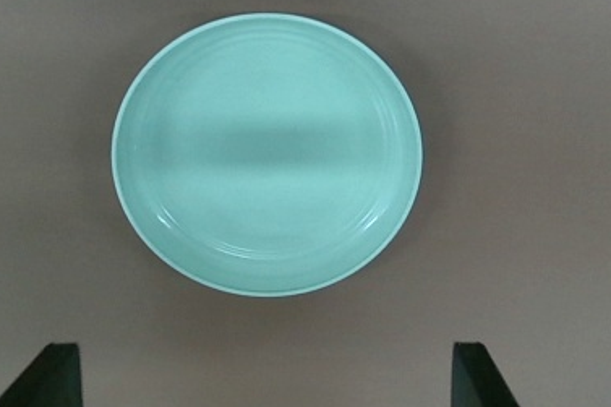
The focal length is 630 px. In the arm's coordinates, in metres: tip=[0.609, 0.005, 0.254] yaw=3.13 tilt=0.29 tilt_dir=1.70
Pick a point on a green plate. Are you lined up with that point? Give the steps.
Green plate: at (268, 140)
Going straight down, the gripper lands at: (274, 69)
Error right in the image ≈ -0.006 m
Error up in the image ≈ -0.049 m
Image right, in the arm's axes = (cos(yaw), sin(yaw)) = (cos(3.13), sin(3.13)) = (-1.000, 0.012)
Image up, in the arm's axes = (-sin(yaw), cos(yaw)) = (-0.012, -1.000)
Move = error right × image right + error up × image up = -0.006 × (-1.000, 0.012) + (-0.049) × (-0.012, -1.000) = (0.007, 0.049) m
Target = tip + move = (0.609, 0.005) + (0.007, 0.049) = (0.616, 0.054) m
Distance to move = √(0.007² + 0.049²) = 0.049 m
Lined up (within 0.02 m)? 0.049 ≥ 0.02, so no
